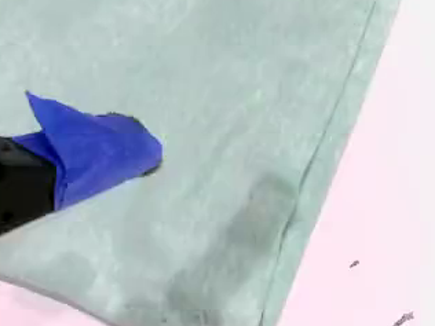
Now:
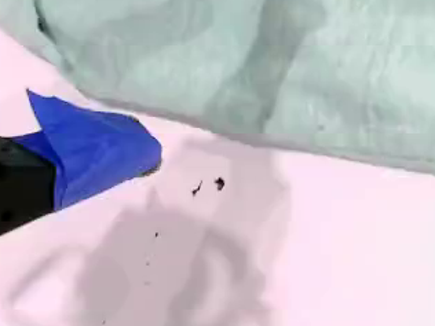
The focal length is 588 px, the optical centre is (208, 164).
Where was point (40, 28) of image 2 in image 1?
out of view
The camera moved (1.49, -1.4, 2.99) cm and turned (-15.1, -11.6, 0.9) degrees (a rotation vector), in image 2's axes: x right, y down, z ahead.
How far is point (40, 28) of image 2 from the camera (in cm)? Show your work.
In image 1: out of view, so can't triangulate
Depth by eye ≈ 16.9 cm
